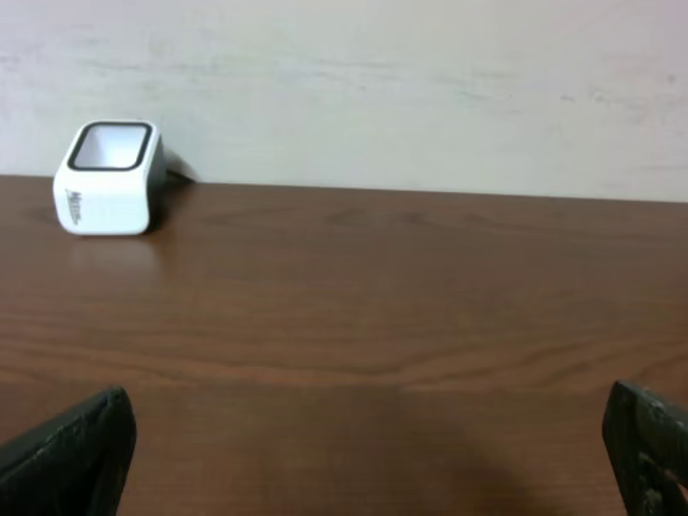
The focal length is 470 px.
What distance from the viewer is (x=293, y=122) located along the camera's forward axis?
1.868 ft

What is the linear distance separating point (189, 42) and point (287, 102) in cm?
12.4

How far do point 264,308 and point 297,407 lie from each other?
0.359 feet

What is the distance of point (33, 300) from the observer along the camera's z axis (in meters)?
0.390

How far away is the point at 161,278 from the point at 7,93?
342 millimetres

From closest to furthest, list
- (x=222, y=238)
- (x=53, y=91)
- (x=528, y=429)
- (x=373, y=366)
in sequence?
(x=528, y=429), (x=373, y=366), (x=222, y=238), (x=53, y=91)

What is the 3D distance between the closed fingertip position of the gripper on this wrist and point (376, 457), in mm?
199

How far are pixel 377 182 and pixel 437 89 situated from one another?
0.137m

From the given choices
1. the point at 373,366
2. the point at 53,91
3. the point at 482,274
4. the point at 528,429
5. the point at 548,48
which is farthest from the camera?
the point at 53,91

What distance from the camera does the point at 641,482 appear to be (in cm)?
7.9

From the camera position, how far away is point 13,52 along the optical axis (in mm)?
534

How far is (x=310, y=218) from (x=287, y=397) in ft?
0.863

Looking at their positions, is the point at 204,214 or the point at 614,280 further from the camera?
the point at 204,214

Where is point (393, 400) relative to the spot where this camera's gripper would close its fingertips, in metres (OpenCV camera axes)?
(0.030, 0.062, 0.218)

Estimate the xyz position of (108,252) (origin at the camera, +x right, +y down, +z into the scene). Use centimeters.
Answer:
(-22.7, -0.5, 45.5)

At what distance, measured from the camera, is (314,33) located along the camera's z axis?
0.517 meters

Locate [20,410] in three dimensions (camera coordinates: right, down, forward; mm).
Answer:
(-201, 95, 296)

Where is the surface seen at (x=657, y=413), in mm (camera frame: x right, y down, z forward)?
(51, 26, 74)

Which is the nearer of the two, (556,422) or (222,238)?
(556,422)

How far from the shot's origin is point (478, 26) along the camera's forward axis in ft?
1.675

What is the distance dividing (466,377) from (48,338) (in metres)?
0.309

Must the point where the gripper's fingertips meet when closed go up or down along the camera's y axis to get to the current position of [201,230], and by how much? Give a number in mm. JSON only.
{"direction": "up", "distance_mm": 64}

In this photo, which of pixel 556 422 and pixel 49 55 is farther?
pixel 49 55

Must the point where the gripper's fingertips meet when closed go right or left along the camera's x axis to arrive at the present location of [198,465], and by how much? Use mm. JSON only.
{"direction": "left", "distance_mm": 86}

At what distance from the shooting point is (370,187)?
2.006ft

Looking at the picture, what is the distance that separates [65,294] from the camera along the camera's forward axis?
39.7cm

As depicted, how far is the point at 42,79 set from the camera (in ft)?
1.798
